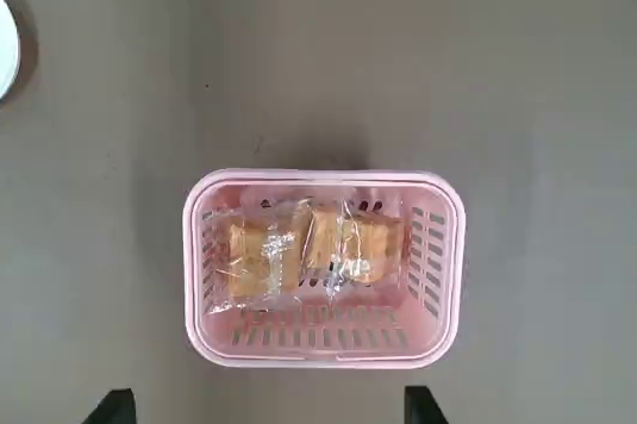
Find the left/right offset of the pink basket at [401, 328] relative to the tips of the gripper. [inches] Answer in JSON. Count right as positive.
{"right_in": 4.5}
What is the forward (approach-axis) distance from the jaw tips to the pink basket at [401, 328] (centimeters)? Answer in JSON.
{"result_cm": 32.0}
